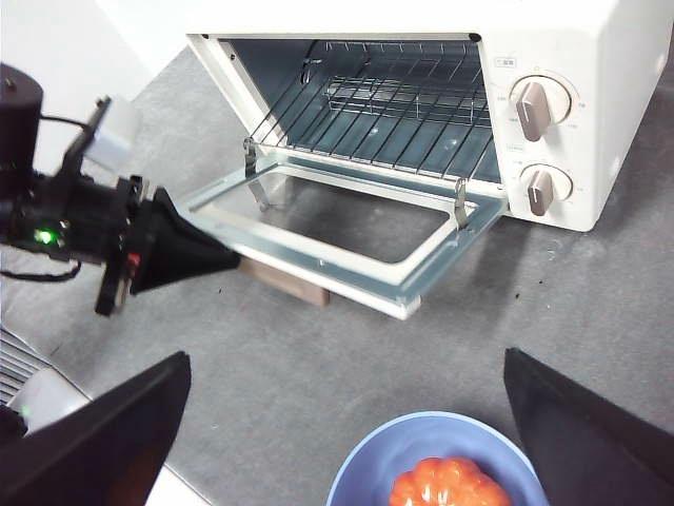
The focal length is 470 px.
Determine how far the end effector tips are from the steamer at pixel <547, 64>. Give it in cm. Use a full sentence.
Answer: From the fingertips, the distance to the steamer at pixel <547, 64> comes to 22.6 centimetres.
Test item: indicate whether the blue bowl at pixel <363, 483> is located left or right of the gripper. Use a full sentence.
Answer: The side of the gripper that the blue bowl at pixel <363, 483> is on is the right.
If the gripper moves 10 centimetres in the direction it points, is it still short of the blue bowl at pixel <363, 483>, or not? Write 1 for yes and 0 for no.
Answer: 1
